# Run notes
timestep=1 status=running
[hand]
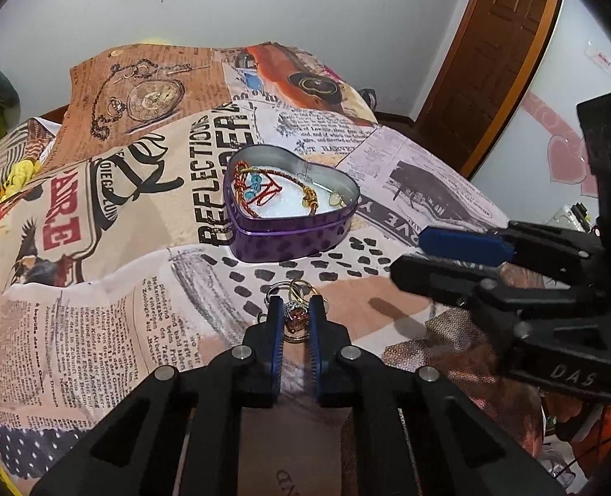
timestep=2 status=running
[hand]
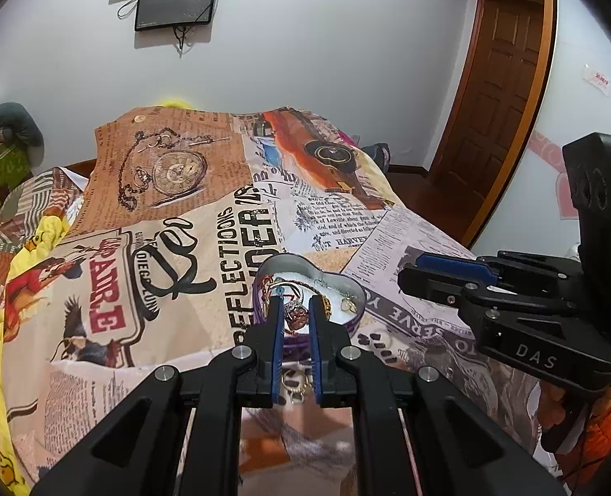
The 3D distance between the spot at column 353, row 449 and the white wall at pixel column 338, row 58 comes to 167.1 centimeters.
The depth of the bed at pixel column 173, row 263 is 27.1 centimeters.
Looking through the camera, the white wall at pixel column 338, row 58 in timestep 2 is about 119.9 centimeters away.
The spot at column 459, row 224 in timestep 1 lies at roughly 22.9 centimeters from the camera.
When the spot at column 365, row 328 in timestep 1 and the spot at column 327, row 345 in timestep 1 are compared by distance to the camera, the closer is the spot at column 327, row 345 in timestep 1.
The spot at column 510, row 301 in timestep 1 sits 6.6 centimeters from the camera.
